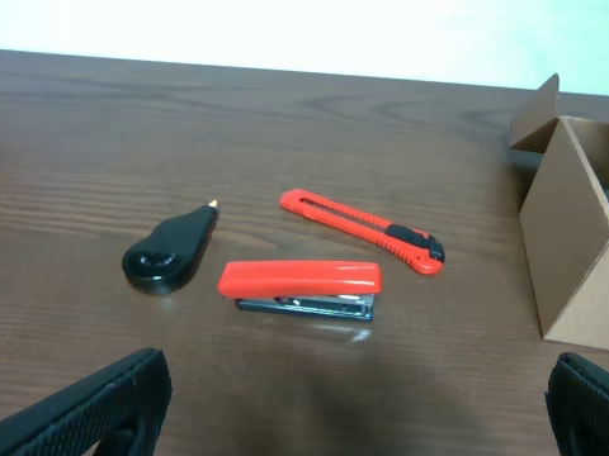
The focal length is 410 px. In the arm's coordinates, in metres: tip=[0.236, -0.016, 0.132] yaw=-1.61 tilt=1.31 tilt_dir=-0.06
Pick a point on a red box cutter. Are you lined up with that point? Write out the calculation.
Red box cutter: pixel (409, 242)
Going straight down, the gripper lands: below the picture
Gap right in the picture ≈ 0.049 m
Gap up in the picture ≈ 0.184 m
Picture right, in the arm's axes = (cos(yaw), sin(yaw)) = (cos(-1.61), sin(-1.61)) = (-0.039, -0.999)
Picture up, in the arm's axes = (-sin(yaw), cos(yaw)) = (0.999, -0.039)
Move = gap right * picture right + gap up * picture up = 0.049 * (-0.039, -0.999) + 0.184 * (0.999, -0.039) = (0.182, -0.056) m
New position = tip + move = (0.236, -0.016) + (0.182, -0.056) = (0.418, -0.072) m
Length of the move = sqrt(0.182^2 + (-0.056)^2) = 0.190 m
Lined up (within 0.02 m)? 0.190 >= 0.02, so no
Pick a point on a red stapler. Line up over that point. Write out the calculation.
Red stapler: pixel (319, 289)
Going straight down, the gripper lands: below the picture
Gap right in the picture ≈ -0.016 m
Gap up in the picture ≈ 0.117 m
Picture right, in the arm's axes = (cos(yaw), sin(yaw)) = (cos(-1.61), sin(-1.61)) = (-0.039, -0.999)
Picture up, in the arm's axes = (-sin(yaw), cos(yaw)) = (0.999, -0.039)
Move = gap right * picture right + gap up * picture up = -0.016 * (-0.039, -0.999) + 0.117 * (0.999, -0.039) = (0.118, 0.011) m
New position = tip + move = (0.236, -0.016) + (0.118, 0.011) = (0.354, -0.005) m
Length of the move = sqrt(0.118^2 + 0.011^2) = 0.119 m
Lined up before the move (within 0.02 m)? 0.119 >= 0.02, so no
